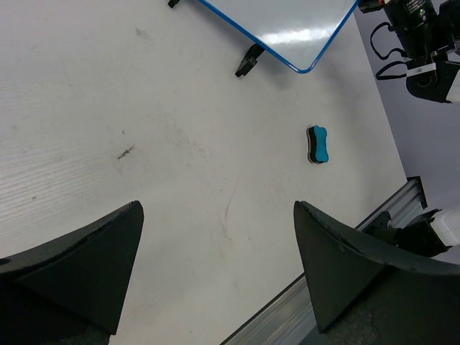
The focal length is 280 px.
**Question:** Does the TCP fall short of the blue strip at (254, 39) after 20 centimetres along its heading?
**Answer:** Yes.

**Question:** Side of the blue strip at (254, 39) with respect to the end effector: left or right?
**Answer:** right

